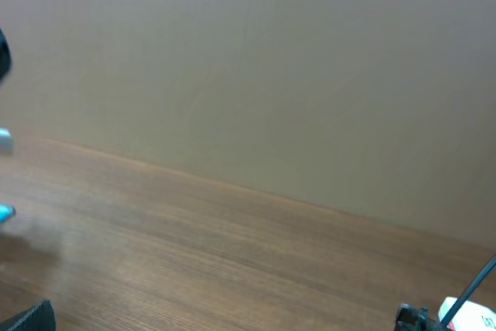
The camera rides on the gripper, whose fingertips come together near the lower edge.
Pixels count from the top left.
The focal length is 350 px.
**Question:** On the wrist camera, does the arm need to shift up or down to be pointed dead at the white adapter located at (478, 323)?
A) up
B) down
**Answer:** B

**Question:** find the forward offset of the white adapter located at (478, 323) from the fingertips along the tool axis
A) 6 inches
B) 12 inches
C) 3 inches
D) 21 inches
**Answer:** A

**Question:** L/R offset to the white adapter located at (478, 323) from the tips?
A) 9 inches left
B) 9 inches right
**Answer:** B

